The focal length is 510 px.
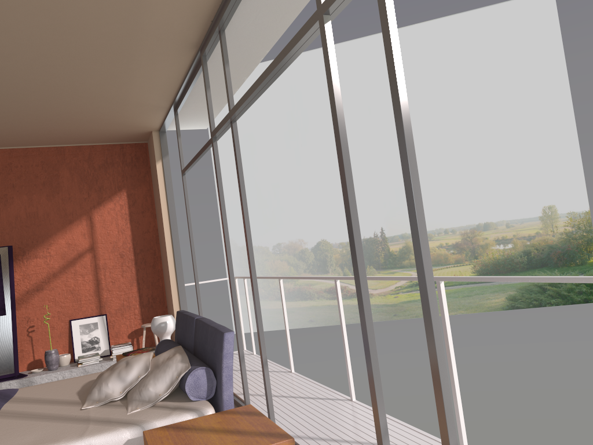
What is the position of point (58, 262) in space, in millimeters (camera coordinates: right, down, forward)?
(-3141, 524, 6786)

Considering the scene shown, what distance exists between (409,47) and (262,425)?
22466 mm

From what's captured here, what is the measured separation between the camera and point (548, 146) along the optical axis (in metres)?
20.8

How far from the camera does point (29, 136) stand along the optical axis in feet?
20.8

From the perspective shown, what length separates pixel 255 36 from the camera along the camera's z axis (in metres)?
4.30

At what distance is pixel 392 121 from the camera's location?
74.4 feet

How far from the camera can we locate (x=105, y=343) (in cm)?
683

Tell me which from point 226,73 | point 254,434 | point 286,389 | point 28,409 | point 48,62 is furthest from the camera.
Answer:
point 286,389

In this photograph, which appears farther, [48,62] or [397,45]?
[48,62]

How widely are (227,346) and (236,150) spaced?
1.58m

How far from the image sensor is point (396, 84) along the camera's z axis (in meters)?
1.90

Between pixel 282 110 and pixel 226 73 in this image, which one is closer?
pixel 226 73

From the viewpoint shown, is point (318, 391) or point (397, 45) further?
point (318, 391)

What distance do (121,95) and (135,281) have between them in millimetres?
2826

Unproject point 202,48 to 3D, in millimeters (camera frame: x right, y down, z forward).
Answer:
(-786, -1458, 4318)

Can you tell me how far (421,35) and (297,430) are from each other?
71.3 feet

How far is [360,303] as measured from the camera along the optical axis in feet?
7.40

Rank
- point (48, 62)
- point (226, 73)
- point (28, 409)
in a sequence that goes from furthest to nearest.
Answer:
point (48, 62) → point (226, 73) → point (28, 409)

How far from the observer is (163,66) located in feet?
15.4

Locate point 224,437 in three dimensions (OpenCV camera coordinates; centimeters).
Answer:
(-32, 96, 228)

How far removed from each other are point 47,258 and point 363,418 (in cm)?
491

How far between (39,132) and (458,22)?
788 inches

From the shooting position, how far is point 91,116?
231 inches
